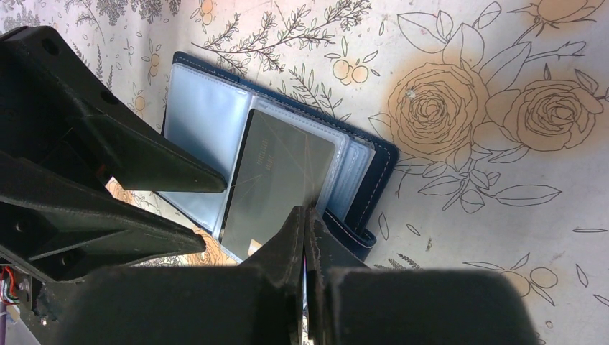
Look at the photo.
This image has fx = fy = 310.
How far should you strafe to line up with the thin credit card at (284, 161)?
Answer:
0.4 inches left
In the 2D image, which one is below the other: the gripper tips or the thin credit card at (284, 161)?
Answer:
the gripper tips
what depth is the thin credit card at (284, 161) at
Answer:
about 6.3 inches
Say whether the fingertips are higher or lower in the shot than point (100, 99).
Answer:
lower
